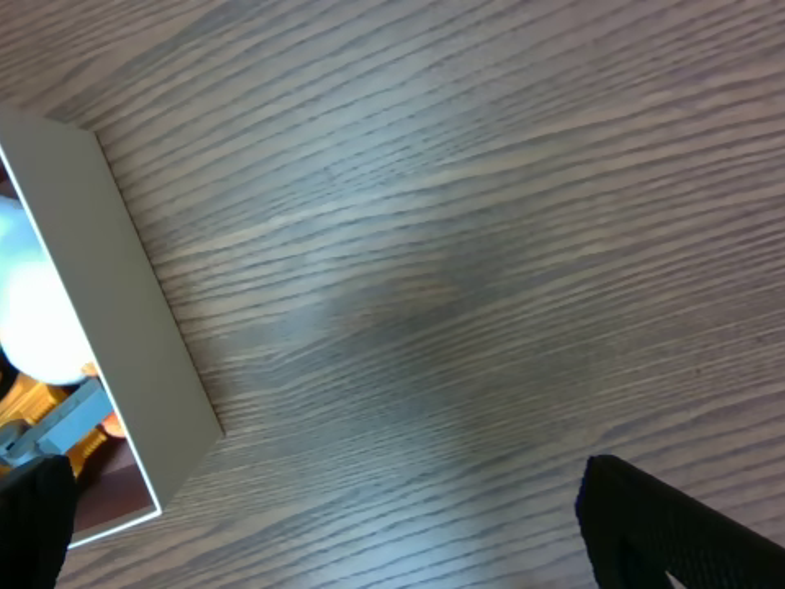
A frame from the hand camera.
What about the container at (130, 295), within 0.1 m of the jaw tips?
nope
